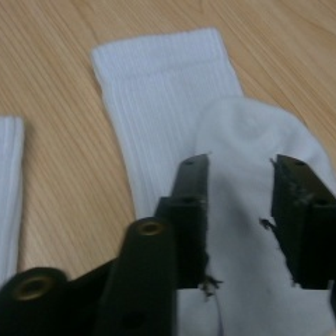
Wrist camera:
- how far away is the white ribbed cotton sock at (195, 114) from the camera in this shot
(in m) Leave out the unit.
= 0.157
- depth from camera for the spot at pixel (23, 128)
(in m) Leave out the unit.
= 0.148
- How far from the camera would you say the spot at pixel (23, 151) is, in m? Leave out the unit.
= 0.147
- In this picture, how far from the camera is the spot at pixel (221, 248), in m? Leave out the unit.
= 0.120
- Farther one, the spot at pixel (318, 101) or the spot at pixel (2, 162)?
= spot at pixel (318, 101)
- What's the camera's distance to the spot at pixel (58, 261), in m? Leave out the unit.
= 0.133
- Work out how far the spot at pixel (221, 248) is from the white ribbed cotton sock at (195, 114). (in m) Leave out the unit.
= 0.071
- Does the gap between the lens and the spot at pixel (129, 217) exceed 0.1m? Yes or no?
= yes
